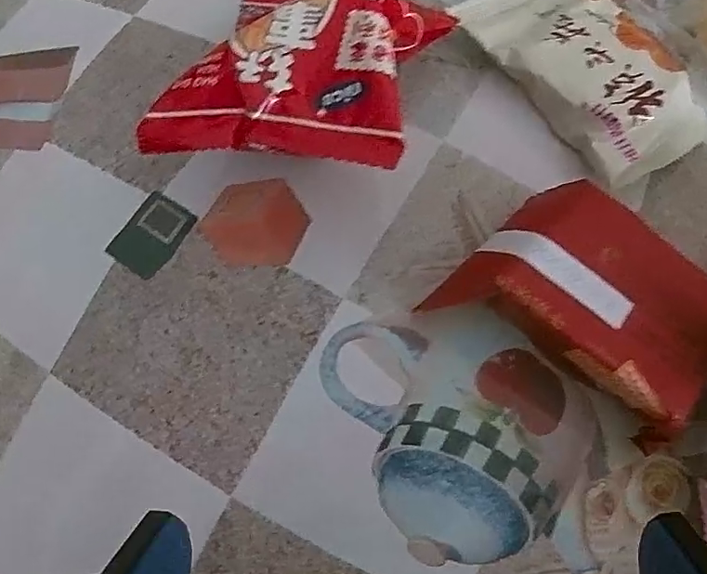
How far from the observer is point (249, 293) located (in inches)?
6.24

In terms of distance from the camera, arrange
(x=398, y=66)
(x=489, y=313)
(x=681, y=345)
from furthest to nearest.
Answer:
(x=398, y=66) → (x=489, y=313) → (x=681, y=345)

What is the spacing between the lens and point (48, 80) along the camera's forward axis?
188 millimetres

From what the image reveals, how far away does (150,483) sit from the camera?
14.0 centimetres

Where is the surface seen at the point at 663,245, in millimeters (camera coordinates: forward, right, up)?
(134, 81, 13)

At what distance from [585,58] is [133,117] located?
0.498 feet

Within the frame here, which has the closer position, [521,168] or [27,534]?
[27,534]

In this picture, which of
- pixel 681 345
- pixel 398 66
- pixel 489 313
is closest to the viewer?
pixel 681 345

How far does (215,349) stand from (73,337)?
0.147 feet

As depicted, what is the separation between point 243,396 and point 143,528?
0.057 meters

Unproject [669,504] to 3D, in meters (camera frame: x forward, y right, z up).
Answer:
(0.137, 0.090, -0.061)

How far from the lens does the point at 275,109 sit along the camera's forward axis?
0.462 ft

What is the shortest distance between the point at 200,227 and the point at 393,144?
0.217 feet

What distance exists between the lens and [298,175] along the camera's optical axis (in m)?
0.172

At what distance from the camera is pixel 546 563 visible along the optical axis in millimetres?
133

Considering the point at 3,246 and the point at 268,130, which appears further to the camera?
the point at 3,246

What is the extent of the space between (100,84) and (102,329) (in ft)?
0.307

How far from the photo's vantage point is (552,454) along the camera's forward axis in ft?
0.469

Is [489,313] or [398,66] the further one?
[398,66]

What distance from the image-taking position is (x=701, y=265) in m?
0.163

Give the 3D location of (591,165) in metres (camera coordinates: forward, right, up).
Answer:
(0.175, 0.077, 0.042)

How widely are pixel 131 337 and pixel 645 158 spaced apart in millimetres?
163

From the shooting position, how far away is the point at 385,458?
0.470 feet
